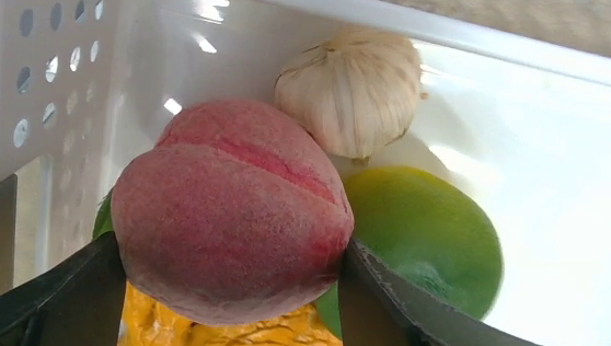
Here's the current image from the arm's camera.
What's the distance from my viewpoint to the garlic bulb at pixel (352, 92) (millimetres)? 152 millimetres
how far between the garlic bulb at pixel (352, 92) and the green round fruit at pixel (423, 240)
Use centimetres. 5.4 centimetres
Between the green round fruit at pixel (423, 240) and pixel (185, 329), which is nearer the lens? the green round fruit at pixel (423, 240)
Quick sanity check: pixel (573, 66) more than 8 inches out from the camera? no
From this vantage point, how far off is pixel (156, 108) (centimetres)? 18.7 centimetres
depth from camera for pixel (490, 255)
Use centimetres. 17.3 centimetres
